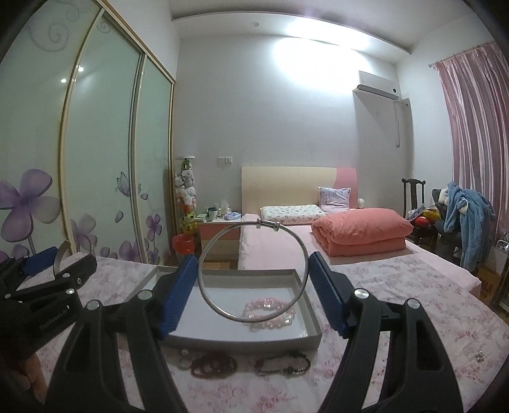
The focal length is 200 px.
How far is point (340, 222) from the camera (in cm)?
122.8
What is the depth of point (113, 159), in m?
1.16
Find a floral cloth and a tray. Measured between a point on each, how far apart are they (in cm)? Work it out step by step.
Floral cloth: at (296, 214), depth ≈ 194.8 cm
Tray: at (202, 328), depth ≈ 26.9 cm
Gap in the image plane ≈ 52.7 cm
Depth gap = 194.8 - 26.9 = 167.9 cm
Total distance = sqrt(gap in the image plane^2 + depth gap^2) = sqrt(52.7^2 + 167.9^2) = 176.0 cm
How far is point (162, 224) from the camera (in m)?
2.02
